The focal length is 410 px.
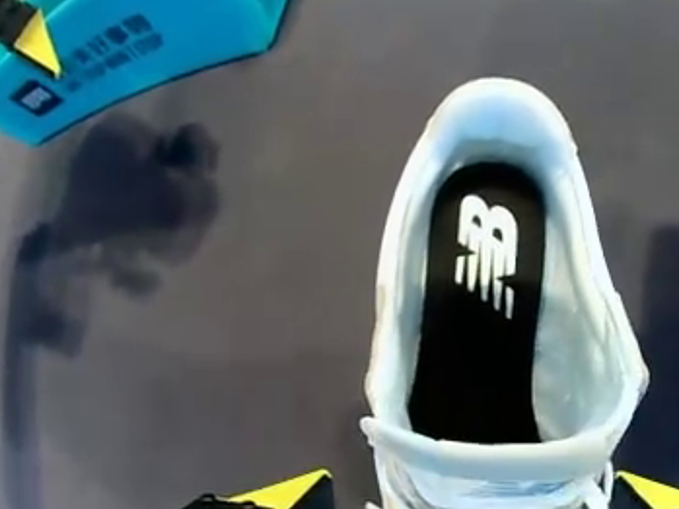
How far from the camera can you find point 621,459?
6.95 inches

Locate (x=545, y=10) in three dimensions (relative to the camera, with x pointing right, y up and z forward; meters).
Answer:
(0.140, 0.205, 0.257)

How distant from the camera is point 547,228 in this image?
0.17 metres

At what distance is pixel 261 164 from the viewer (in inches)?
11.21

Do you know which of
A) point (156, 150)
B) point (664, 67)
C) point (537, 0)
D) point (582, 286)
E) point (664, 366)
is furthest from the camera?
point (156, 150)

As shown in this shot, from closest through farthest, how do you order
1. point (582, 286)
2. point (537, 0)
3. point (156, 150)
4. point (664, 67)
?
point (582, 286), point (664, 67), point (537, 0), point (156, 150)

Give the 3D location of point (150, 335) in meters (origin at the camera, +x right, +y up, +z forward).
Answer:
(-0.147, -0.052, 0.286)

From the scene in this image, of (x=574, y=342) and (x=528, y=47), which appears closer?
(x=574, y=342)

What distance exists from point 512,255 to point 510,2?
22.8 cm

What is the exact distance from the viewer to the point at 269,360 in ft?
0.83

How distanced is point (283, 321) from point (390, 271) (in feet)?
0.39

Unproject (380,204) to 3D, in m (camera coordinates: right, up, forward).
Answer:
(0.024, 0.031, 0.252)

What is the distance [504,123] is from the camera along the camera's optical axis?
0.13 m

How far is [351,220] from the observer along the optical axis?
0.838 feet

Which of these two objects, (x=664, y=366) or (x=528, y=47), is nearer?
(x=664, y=366)

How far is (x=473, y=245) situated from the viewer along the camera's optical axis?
0.19 metres

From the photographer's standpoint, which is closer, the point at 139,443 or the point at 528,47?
the point at 528,47

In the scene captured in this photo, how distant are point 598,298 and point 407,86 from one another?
0.20 metres

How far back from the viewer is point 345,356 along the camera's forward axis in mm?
238

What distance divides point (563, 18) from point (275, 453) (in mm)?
378

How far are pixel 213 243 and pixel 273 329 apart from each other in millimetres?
78

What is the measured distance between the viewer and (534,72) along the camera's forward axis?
24.6 centimetres

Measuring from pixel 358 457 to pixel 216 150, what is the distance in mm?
238
